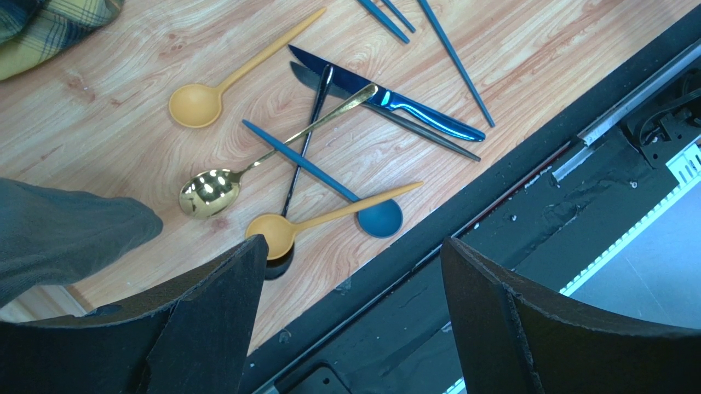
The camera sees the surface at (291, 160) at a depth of 13.1 inches.
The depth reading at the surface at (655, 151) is 15.7 inches.
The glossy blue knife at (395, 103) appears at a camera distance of 13.9 inches.
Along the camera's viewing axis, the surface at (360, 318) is 14.0 inches out.
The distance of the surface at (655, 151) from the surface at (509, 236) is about 7.9 inches.
